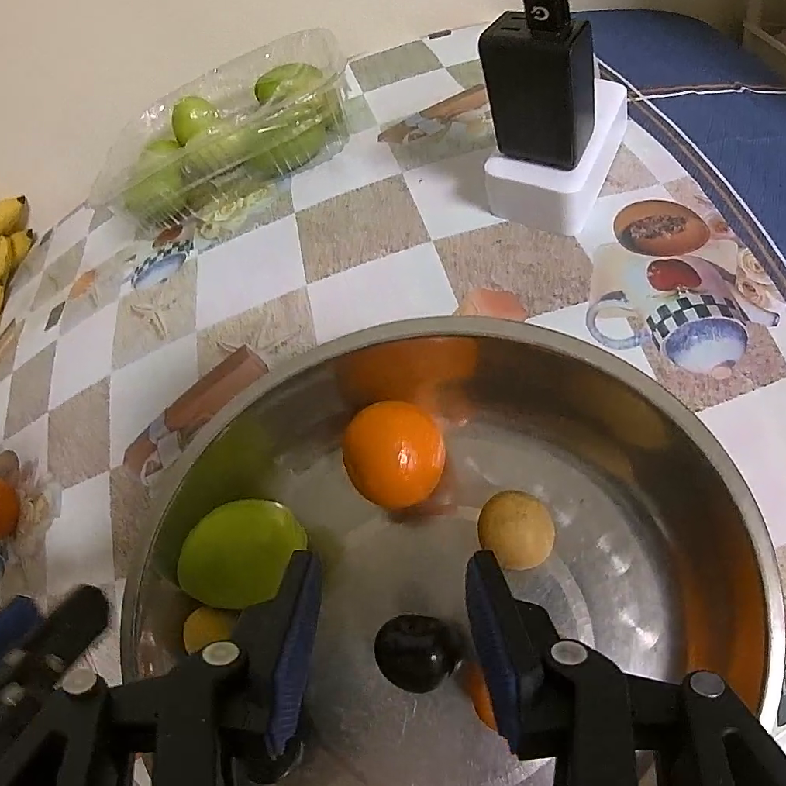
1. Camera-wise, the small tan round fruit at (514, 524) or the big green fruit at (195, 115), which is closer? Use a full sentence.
Comparing the small tan round fruit at (514, 524) and the big green fruit at (195, 115), the smaller distance from the camera belongs to the small tan round fruit.
